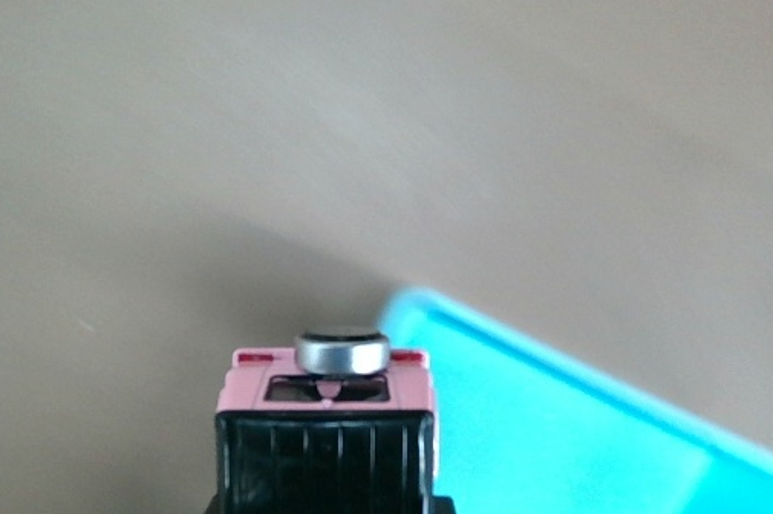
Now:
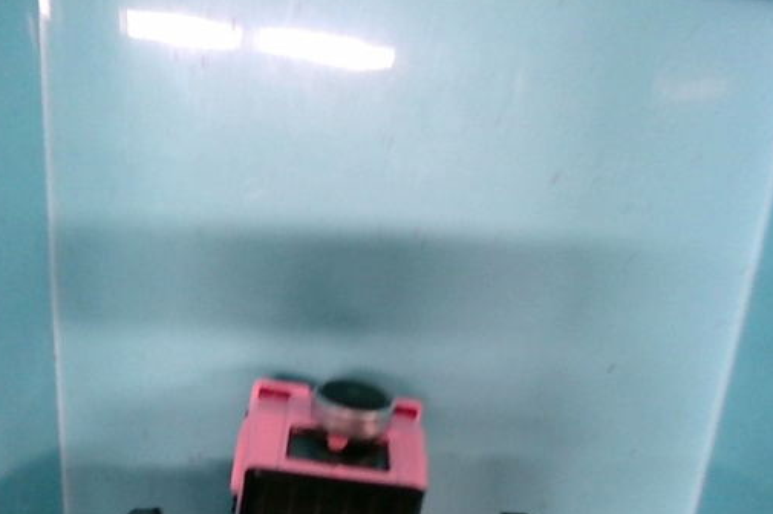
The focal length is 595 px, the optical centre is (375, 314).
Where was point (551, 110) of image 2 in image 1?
[577, 449]
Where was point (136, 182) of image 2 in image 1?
hidden
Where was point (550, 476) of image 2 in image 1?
out of view
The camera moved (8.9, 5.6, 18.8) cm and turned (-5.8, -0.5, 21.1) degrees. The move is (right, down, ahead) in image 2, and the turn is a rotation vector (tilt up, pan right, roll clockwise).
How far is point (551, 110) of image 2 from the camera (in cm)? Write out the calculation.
Match in image 1: (577, 449)
Lens distortion: small
With the camera's turn undone = (577, 449) rotated by (5.8, 0.5, -21.1) degrees = (604, 307)
Parallax in y = 307 - 110 = 197 px
Pixels from centre = 307 - 314 = -7 px
Depth = (focal length * move down - pixels from centre * move ahead) / parallax = (595 * 5.6 - (-7) * 18.8) / 197 = (3332 - (-131.6)) / 197 = 3463.6 / 197 = 17.6 cm
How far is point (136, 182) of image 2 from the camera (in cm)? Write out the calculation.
Match in image 1: hidden, so can't triangulate
Estimated depth ~ 16.5 cm
